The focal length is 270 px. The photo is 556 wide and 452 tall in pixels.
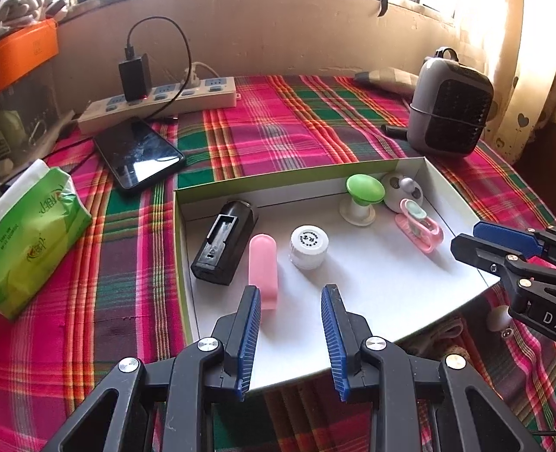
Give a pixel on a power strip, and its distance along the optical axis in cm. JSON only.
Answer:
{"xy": [161, 102], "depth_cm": 32.4}

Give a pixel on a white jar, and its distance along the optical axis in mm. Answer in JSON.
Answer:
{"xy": [309, 246], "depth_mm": 181}

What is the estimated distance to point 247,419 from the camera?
4.86 inches

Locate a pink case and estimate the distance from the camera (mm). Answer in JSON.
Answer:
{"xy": [263, 271], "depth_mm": 162}

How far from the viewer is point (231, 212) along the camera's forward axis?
0.633 feet

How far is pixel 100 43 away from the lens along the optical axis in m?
0.329

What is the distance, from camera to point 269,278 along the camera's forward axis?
0.524 feet

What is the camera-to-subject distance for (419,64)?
20.50 inches

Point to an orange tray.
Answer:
[1,61]

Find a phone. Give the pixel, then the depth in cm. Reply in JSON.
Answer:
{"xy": [139, 154], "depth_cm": 26.2}

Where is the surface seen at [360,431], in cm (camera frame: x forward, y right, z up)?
(11.8, 4.7, -12.2)

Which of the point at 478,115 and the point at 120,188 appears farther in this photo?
the point at 478,115

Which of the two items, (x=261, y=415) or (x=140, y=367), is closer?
(x=140, y=367)

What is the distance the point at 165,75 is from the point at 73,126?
205 millimetres

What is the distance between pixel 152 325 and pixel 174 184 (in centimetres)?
13.8

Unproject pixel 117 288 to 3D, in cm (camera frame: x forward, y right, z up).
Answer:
(17.1, -12.1, -4.7)

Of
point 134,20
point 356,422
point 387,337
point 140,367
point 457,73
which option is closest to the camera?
point 140,367

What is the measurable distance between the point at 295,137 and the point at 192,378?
11.26 inches

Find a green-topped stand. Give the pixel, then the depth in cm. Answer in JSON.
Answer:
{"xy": [363, 189], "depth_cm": 20.4}

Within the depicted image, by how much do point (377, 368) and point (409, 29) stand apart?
69.1 centimetres

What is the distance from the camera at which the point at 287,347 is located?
153 millimetres

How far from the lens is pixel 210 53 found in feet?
1.406

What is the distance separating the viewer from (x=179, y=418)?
0.157 ft
